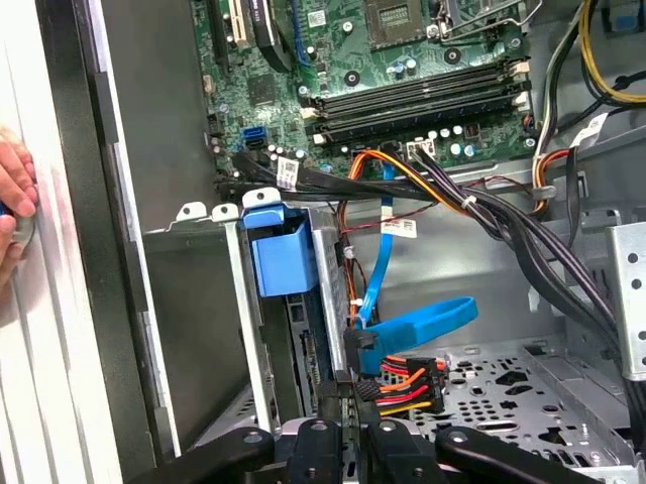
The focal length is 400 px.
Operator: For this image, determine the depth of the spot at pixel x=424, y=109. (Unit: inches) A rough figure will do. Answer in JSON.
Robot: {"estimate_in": 12}
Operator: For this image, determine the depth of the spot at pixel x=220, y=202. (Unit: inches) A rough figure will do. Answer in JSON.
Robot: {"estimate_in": 13}
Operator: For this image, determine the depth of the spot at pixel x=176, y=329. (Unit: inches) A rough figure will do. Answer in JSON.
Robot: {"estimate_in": 9}
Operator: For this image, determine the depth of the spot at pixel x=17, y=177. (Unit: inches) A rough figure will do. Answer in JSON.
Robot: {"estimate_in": 14}
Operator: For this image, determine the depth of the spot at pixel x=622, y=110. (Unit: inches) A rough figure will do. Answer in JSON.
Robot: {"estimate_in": 10}
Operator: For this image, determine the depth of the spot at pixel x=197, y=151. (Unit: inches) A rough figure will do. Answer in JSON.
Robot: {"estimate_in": 12}
